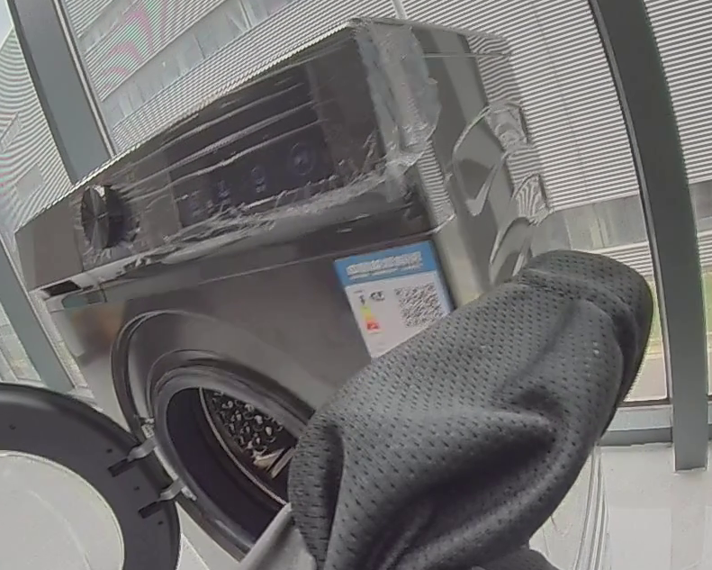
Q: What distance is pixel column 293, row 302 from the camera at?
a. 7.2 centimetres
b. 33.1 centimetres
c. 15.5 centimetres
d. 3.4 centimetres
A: b
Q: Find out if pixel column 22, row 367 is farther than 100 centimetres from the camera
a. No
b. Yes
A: b
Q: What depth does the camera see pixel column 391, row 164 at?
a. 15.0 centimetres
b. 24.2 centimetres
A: b
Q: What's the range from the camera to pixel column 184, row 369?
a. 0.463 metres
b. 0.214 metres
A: a
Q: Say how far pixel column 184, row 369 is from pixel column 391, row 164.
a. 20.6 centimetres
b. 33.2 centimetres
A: b
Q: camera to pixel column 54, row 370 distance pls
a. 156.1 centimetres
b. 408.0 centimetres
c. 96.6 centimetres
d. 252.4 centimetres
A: d
